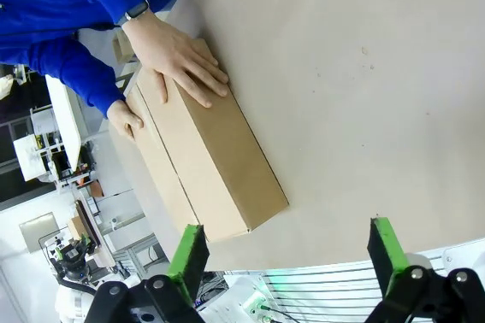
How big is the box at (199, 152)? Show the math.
Physical size ≈ 27.2 cm
Edges: (166, 88), (242, 233)
Size in pixels = √((242 - 166)² + (233 - 88)²) = 164 px
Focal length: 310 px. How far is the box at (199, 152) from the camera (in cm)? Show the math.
Distance from the camera = focal length × physical size / size in pixels = 310 × 27.2 / 164 = 51.4 cm
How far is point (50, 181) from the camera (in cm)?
428.4
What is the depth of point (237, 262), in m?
0.709
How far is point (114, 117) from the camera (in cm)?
64.4
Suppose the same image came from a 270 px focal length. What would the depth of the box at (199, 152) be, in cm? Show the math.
Distance from the camera = focal length × physical size / size in pixels = 270 × 27.2 / 164 = 44.8 cm
